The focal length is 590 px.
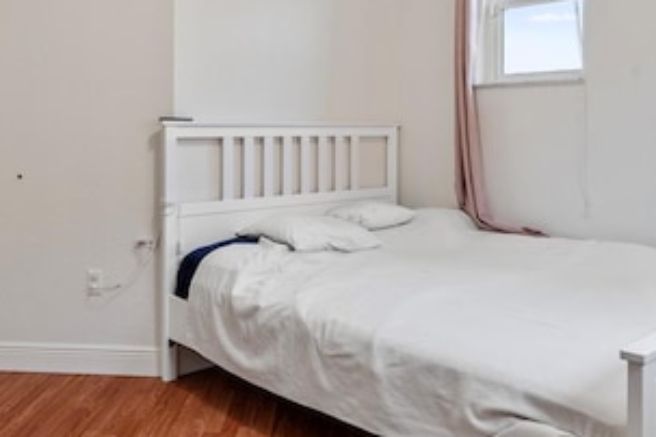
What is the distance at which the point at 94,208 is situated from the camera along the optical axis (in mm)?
2812

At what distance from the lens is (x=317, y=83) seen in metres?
3.40

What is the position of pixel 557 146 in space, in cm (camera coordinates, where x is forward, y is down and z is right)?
(310, -40, 118)

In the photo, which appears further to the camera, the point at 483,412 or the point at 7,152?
the point at 7,152

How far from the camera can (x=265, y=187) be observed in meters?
3.12

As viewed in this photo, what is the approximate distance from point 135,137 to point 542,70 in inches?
85.3

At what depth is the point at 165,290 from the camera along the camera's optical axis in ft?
9.07

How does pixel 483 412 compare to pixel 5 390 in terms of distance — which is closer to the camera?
pixel 483 412

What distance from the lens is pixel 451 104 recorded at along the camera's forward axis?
349cm

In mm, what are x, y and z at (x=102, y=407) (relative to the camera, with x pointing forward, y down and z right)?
(2535, 779, -955)

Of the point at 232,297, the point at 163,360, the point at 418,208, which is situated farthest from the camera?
the point at 418,208

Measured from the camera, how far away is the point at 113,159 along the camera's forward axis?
2782 millimetres

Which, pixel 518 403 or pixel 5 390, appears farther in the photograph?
pixel 5 390

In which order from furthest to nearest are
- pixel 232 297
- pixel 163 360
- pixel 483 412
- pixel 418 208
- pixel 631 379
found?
1. pixel 418 208
2. pixel 163 360
3. pixel 232 297
4. pixel 483 412
5. pixel 631 379

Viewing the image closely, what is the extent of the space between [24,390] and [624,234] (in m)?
2.87

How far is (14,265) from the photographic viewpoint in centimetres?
282

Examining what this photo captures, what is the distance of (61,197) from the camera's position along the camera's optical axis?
9.17ft

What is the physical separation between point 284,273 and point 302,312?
355 millimetres

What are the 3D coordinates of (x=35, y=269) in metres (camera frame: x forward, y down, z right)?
(2.83, 0.24, -1.43)

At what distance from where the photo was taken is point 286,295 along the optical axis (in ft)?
7.40

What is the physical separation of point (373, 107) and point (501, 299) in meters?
1.90

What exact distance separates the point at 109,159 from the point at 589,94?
2.40 metres

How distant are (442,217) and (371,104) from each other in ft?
2.97
